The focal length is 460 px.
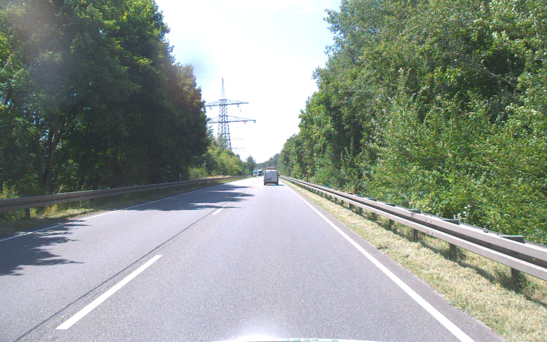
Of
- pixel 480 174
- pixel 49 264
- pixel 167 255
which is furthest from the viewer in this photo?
pixel 480 174

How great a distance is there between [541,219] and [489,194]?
2.43 metres

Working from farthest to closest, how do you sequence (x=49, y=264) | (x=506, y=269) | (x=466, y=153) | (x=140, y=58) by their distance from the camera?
(x=140, y=58)
(x=466, y=153)
(x=49, y=264)
(x=506, y=269)

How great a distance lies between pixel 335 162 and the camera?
143ft

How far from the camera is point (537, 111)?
10.2 meters

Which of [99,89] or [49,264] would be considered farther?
[99,89]

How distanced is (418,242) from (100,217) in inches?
418

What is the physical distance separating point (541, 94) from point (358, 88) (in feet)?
52.3

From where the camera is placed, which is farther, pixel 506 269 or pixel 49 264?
pixel 49 264

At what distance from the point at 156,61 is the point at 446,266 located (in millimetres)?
25040

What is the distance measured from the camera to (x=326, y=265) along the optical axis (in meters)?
7.67

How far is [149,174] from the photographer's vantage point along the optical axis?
40.6m

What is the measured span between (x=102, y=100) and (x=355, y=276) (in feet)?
68.5

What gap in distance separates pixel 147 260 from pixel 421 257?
186 inches

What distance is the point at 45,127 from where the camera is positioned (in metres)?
25.6

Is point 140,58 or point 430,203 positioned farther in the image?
point 140,58

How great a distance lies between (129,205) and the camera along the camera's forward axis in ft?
66.1

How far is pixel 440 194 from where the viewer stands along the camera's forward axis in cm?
1227

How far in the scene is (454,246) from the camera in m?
7.80

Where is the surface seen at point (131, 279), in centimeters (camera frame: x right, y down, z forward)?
(-208, 151, 654)

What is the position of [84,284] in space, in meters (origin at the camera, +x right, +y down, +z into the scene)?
(-2.63, 1.51, 6.24)

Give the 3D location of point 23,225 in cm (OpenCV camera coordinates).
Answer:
(-680, 146, 1228)

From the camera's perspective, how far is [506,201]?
10.2 meters
